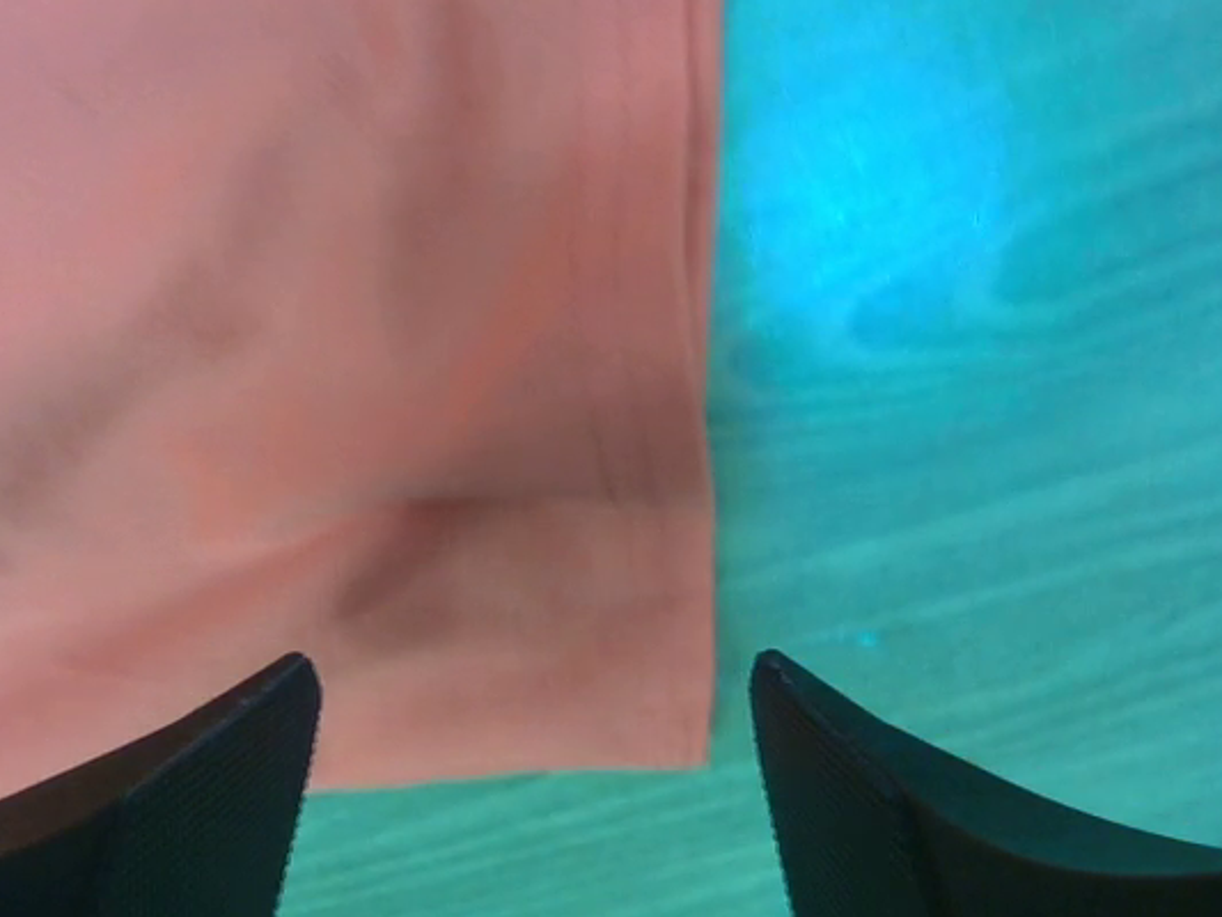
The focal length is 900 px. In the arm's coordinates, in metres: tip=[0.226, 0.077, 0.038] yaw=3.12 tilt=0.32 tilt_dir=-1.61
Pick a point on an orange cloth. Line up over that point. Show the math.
Orange cloth: at (262, 326)
Where the gripper would land: (532, 581)
Gap right in the image: about -0.042 m
Gap up in the image: about 0.051 m
Image right, in the arm's axes = (cos(yaw), sin(yaw)) = (cos(3.12), sin(3.12)) = (-1.000, 0.022)
Image up, in the arm's axes = (-sin(yaw), cos(yaw)) = (-0.022, -1.000)
Move = gap right * image right + gap up * image up = -0.042 * (-1.000, 0.022) + 0.051 * (-0.022, -1.000) = (0.041, -0.052) m
New position = tip + move = (0.226, 0.077) + (0.041, -0.052) = (0.267, 0.025) m
Length of the move = sqrt(0.041^2 + (-0.052)^2) = 0.066 m
Already lined up (within 0.02 m)? 0.066 >= 0.02, so no
